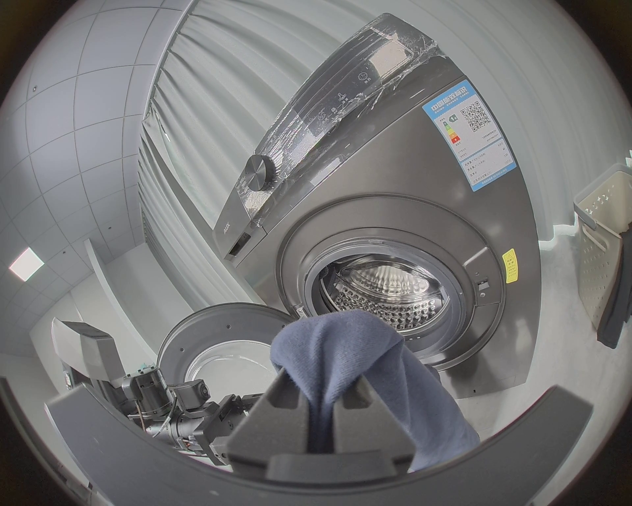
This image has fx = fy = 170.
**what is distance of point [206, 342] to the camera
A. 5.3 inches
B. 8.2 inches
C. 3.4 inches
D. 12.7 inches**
D.

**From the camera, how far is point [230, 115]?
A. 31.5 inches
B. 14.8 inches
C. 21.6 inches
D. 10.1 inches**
A.

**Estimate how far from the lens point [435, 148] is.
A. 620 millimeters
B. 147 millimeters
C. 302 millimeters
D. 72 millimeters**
B.

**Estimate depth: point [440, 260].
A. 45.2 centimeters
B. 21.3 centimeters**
B.

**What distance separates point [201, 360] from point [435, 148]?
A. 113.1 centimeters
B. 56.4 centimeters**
B.

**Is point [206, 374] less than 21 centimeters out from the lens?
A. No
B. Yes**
A.

